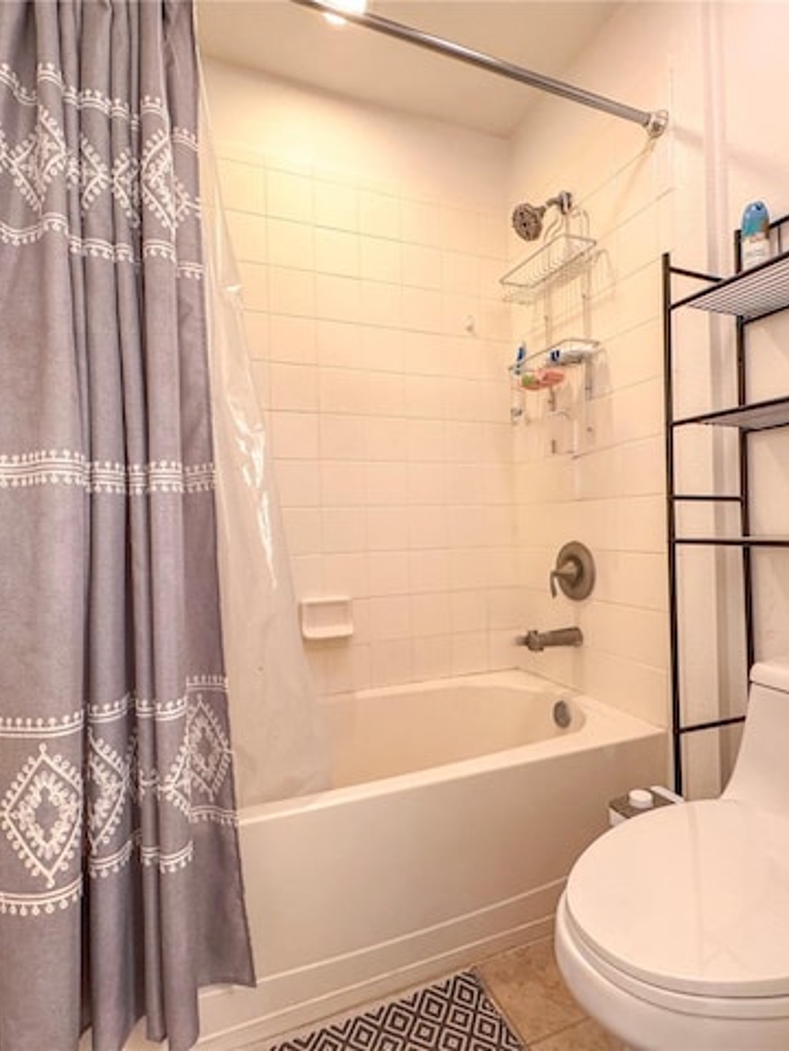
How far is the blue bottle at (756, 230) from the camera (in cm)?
120.9
